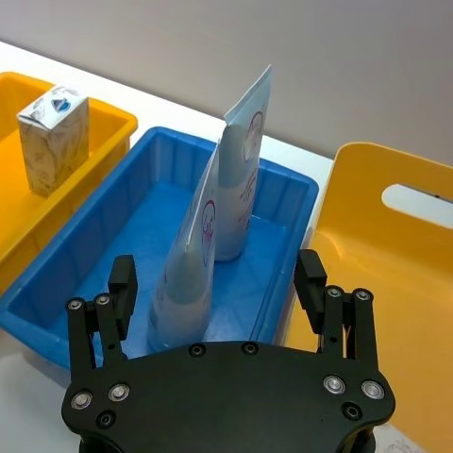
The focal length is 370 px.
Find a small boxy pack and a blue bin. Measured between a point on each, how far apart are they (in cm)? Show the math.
Small boxy pack: at (54, 137), depth: about 32.4 cm
Blue bin: at (87, 250), depth: about 32.1 cm
Gap in the image plane: about 10.4 cm
Depth gap = 32.4 - 32.1 = 0.3 cm
Distance = sqrt(gap in the image plane^2 + depth gap^2) = sqrt(10.4^2 + 0.3^2) = 10.4 cm
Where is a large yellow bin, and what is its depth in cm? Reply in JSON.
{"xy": [408, 274], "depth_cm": 38.0}
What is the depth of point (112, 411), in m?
0.102
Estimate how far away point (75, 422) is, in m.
0.099
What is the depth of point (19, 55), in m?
0.579
